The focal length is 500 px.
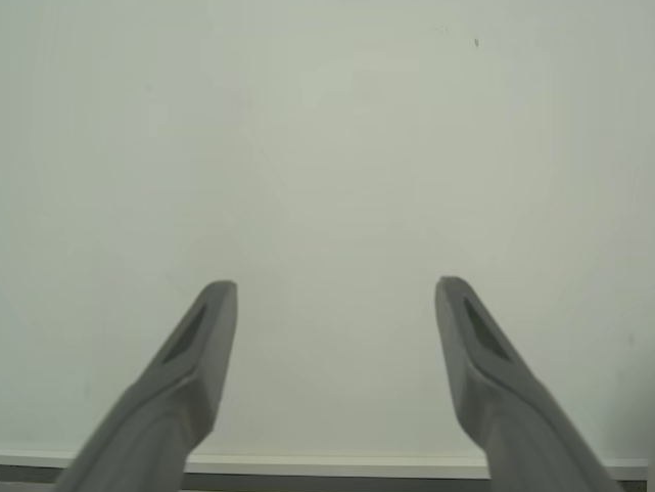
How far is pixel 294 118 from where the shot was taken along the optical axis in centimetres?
53.5

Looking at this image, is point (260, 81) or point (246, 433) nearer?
point (260, 81)

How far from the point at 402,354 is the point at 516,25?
36.7 centimetres

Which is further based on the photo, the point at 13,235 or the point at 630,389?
the point at 13,235

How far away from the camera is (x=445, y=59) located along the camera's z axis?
18.98 inches

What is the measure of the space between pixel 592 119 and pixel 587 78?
0.037 m

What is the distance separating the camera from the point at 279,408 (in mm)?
668

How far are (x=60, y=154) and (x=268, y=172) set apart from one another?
0.257m

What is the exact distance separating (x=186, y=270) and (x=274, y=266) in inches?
4.53

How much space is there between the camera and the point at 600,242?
1.635 ft

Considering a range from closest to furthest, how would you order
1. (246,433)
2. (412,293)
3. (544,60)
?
(544,60), (412,293), (246,433)

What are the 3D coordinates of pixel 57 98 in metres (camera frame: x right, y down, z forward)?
(-0.302, -0.165, 0.594)

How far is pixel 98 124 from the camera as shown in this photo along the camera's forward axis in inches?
23.32

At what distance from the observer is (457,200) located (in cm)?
52.1

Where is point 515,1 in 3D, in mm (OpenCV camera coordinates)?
(169, -218, 452)

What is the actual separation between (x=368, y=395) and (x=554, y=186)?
0.332 metres

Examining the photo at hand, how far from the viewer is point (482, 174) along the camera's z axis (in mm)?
506

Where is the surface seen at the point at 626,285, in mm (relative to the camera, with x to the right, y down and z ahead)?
(315, 41, 505)

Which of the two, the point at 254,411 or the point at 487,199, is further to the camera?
the point at 254,411

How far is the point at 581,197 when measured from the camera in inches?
19.26

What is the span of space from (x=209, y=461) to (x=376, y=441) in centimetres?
25.1

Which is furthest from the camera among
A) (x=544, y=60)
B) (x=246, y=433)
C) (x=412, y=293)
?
(x=246, y=433)

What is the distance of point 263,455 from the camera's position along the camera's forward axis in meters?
0.703
